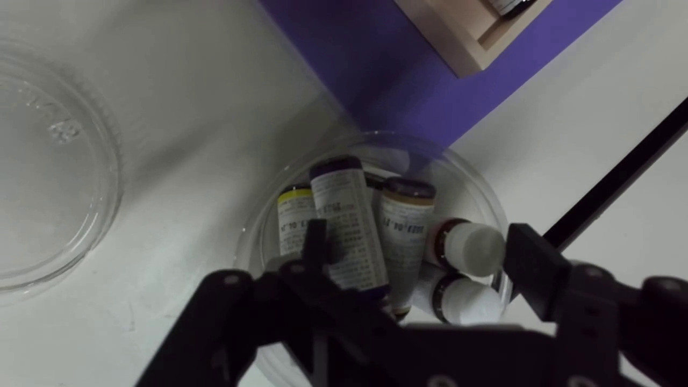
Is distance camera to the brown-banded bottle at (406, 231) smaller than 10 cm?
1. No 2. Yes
1
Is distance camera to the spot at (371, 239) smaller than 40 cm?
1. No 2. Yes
2
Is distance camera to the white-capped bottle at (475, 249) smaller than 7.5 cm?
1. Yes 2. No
2
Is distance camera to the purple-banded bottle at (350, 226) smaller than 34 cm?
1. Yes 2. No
1
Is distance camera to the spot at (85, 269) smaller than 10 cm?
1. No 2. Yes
1
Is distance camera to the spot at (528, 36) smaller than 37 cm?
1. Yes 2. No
1
